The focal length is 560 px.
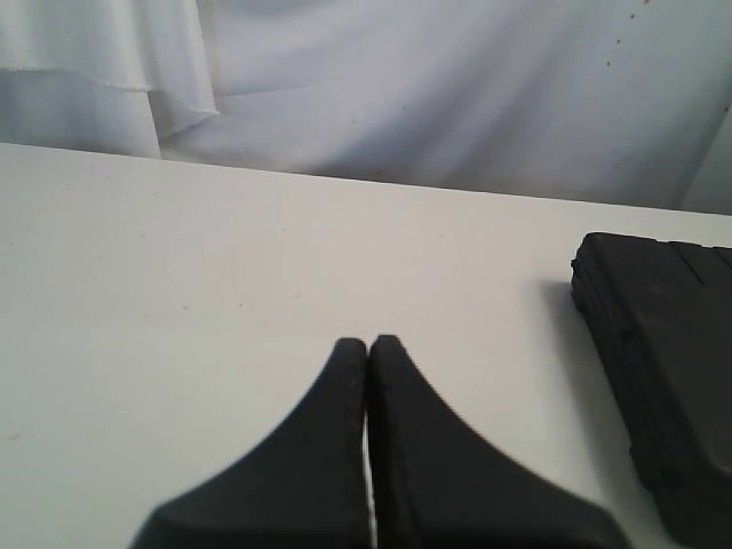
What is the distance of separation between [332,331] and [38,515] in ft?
0.712

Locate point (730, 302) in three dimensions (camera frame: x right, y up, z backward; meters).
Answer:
(0.262, -0.038, -0.407)

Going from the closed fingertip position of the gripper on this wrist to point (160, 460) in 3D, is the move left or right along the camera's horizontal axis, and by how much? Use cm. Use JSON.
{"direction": "left", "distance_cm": 11.9}

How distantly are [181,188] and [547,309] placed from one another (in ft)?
1.357

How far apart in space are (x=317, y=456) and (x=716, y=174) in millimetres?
957

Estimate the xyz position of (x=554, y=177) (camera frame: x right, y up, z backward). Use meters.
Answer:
(0.293, 0.110, -0.869)

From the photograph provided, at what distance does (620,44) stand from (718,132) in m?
0.209

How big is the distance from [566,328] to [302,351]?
217 millimetres

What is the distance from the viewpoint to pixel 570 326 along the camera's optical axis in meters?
0.466

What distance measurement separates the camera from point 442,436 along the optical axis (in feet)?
0.253

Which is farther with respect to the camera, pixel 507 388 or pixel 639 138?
pixel 639 138

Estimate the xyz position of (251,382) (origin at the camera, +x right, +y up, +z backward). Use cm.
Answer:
(-7.7, -9.1, -38.6)

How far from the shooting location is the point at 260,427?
0.353 meters

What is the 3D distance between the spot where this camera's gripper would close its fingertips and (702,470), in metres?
0.246

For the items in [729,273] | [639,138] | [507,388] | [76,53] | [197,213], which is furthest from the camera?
[639,138]

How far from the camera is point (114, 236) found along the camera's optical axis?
0.538 meters

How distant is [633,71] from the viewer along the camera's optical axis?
2.601 ft

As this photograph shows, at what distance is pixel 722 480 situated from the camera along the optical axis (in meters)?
0.275

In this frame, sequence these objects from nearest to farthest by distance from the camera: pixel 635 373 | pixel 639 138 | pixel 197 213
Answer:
pixel 635 373
pixel 197 213
pixel 639 138

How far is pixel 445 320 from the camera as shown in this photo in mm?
460

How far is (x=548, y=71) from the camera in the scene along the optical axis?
0.793 m

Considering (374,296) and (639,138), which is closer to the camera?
(374,296)

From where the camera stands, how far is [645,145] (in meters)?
0.844

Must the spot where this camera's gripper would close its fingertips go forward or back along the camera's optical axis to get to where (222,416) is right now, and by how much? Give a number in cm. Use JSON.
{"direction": "forward", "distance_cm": 23.9}

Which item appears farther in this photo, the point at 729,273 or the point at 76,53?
the point at 76,53

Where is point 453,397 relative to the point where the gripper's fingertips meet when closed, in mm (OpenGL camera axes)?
(60, -70, -268)

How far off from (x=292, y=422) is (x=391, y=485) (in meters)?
0.018
